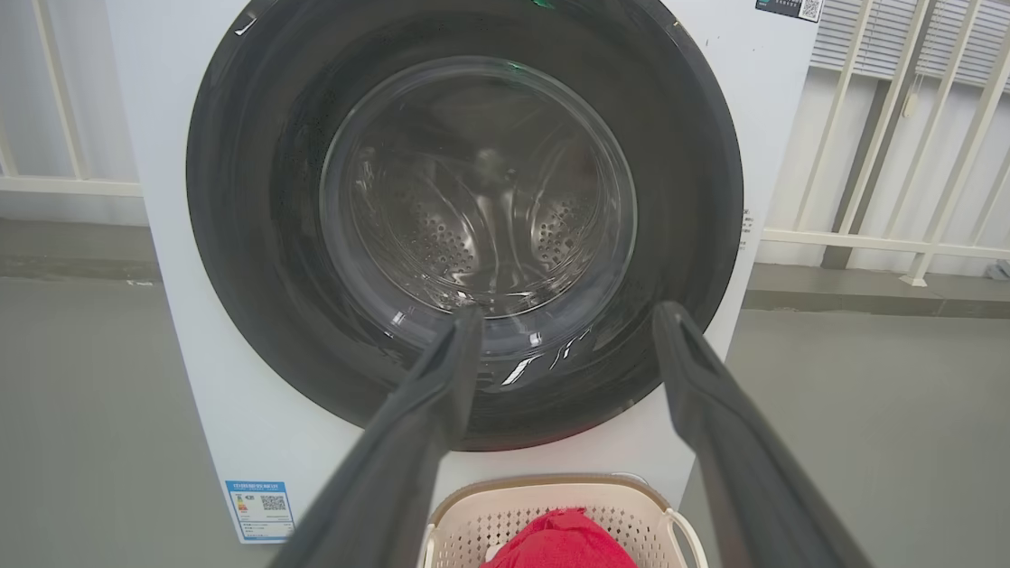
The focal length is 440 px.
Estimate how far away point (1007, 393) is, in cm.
118.1
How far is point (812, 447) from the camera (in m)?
0.920
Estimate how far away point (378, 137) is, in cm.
42.3
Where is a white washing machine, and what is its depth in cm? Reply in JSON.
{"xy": [461, 116], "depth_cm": 42.3}
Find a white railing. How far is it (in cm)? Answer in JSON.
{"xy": [834, 237], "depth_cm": 163.5}
